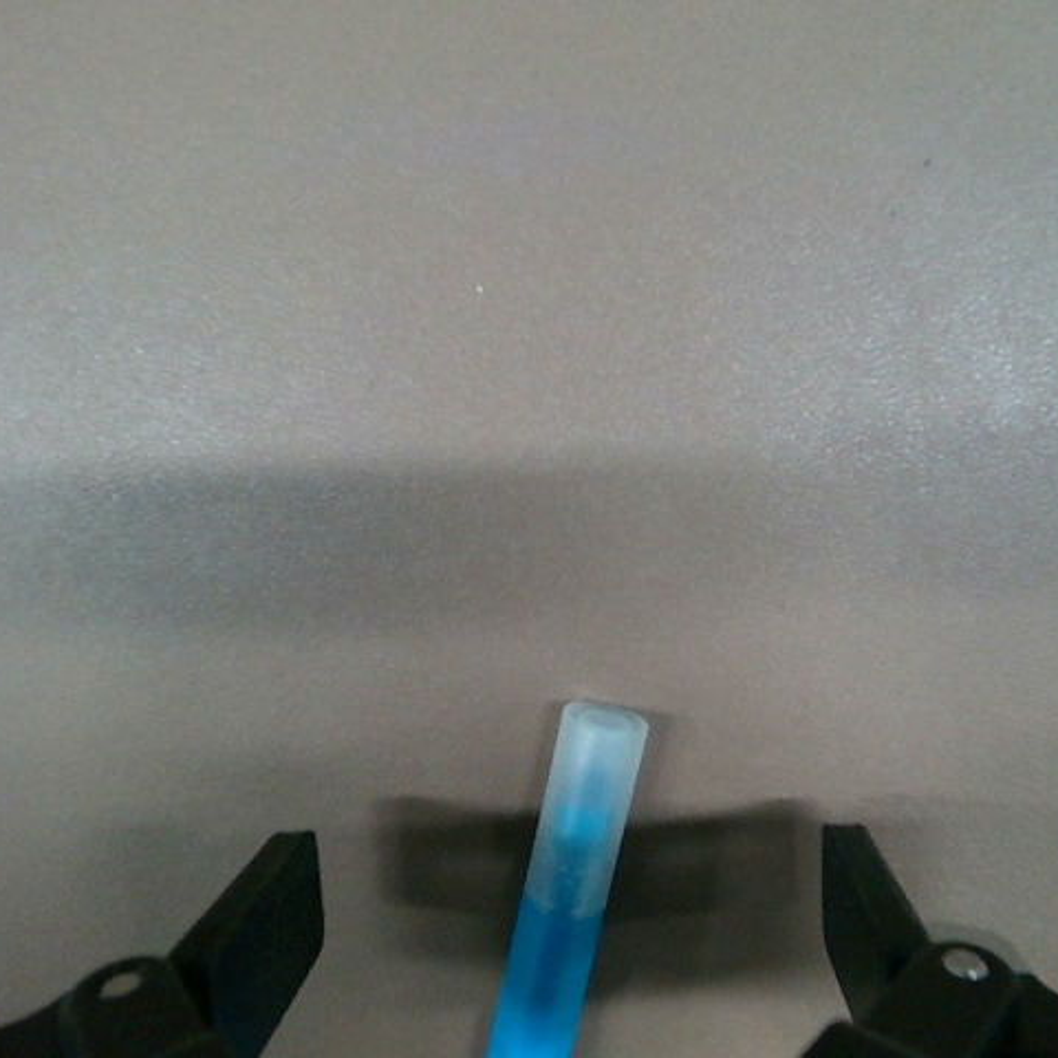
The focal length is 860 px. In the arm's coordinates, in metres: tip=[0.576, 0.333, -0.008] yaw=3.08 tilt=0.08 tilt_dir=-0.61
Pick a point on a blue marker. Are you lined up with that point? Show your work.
Blue marker: pixel (565, 904)
Where the gripper would land: (572, 843)
Gap right in the picture ≈ 0.000 m
Gap up in the picture ≈ -0.005 m
Picture right, in the arm's axes = (cos(yaw), sin(yaw)) = (cos(3.08), sin(3.08)) = (-0.998, 0.062)
Picture up, in the arm's axes = (-sin(yaw), cos(yaw)) = (-0.062, -0.998)
Move = gap right × picture right + gap up × picture up = 0.000 × (-0.998, 0.062) + (-0.005) × (-0.062, -0.998) = (0.000, 0.005) m
Target = tip + move = (0.576, 0.333) + (0.000, 0.005) = (0.576, 0.338) m
Distance to move = √(0.000² + 0.005²) = 0.005 m
Lined up (within 0.02 m)? 0.005 < 0.02, so yes
